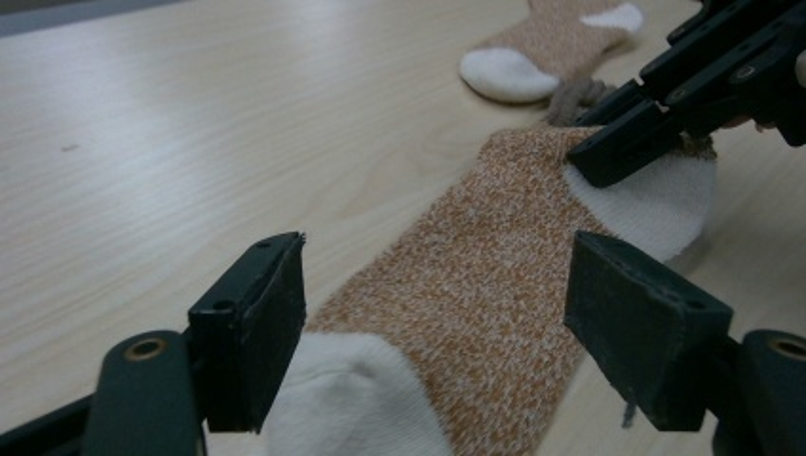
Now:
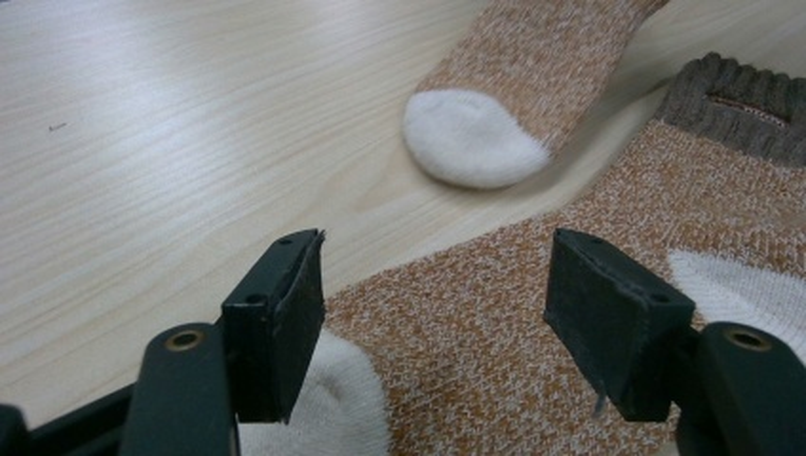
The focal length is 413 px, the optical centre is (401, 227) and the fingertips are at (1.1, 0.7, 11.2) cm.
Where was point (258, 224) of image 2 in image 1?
[256, 229]
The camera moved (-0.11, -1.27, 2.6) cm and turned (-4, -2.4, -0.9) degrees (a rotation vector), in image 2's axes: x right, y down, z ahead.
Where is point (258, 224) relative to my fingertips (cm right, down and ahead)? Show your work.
Match in image 1: (256, 229)
Lens distortion: small
With the camera's turn undone = (256, 229) rotated by (4, 2.4, 0.9) degrees = (275, 198)
Disparity in y = 198 − 224 = -26 px
Pixels from centre = 198 − 227 = -29 px
Depth = (focal length × move down − pixels from centre × move ahead) / disparity = (413 × (-1.27) − (-29) × 2.6) / (-26) = (-524.51 − (-75.4)) / (-26) = -449.11 / (-26) = 17.3 cm
Right of the camera = (x − centre x) × depth / focal length = (258 − 401) × 17.3 / 413 = -6.0 cm
Down from the camera = (y − centre y) × depth / focal length = (224 − 227) × 17.3 / 413 = -0.1 cm
Offset = (right, down, depth) − fingertips = (-6.0, -0.1, 17.3) − (1.1, 0.7, 11.2) = (-7.1, -0.8, 6.1) cm
Is that point where the fingertips would close? no
